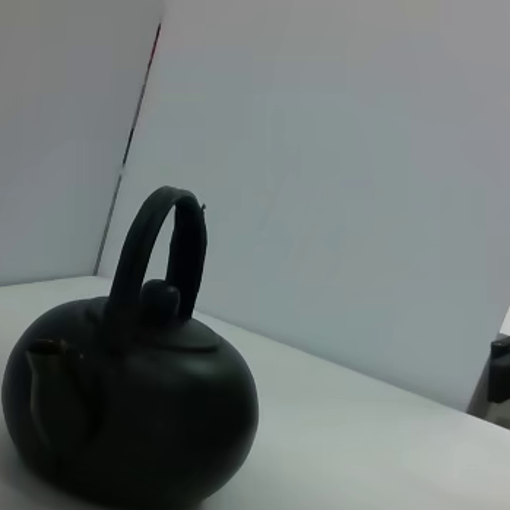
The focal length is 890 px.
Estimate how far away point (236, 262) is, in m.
0.883
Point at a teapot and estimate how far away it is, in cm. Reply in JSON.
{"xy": [130, 402], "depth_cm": 40.7}
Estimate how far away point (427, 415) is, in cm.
76.4
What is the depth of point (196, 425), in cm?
42.0
